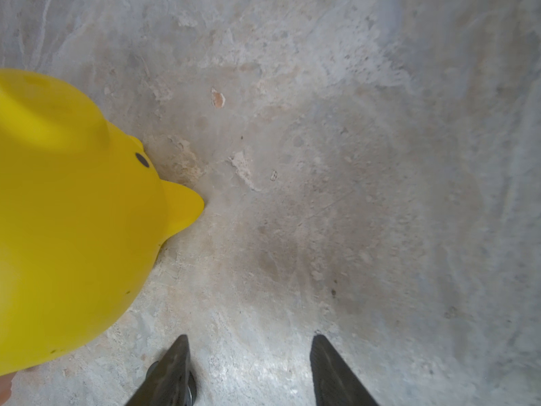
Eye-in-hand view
which way to nudge the arm for the yellow piggy bank, left or right Answer: Left, I think.
